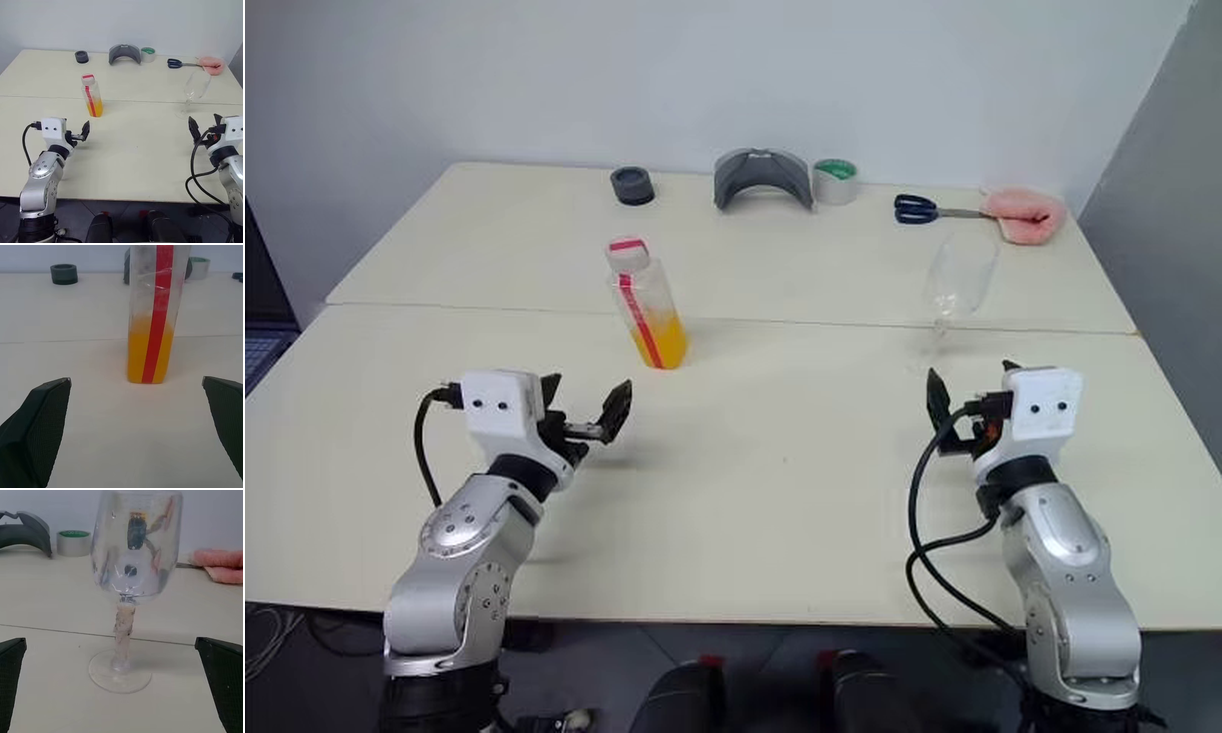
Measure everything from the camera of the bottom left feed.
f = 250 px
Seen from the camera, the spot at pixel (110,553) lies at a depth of 19.5 centimetres.
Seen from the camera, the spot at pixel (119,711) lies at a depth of 22.4 centimetres.
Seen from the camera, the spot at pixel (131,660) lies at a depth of 28.7 centimetres.
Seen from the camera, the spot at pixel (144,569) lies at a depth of 19.7 centimetres.
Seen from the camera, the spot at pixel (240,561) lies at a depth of 54.2 centimetres.
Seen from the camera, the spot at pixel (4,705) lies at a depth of 7.2 centimetres.
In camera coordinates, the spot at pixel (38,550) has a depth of 59.4 centimetres.
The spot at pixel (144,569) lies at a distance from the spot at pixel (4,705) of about 14.9 centimetres.
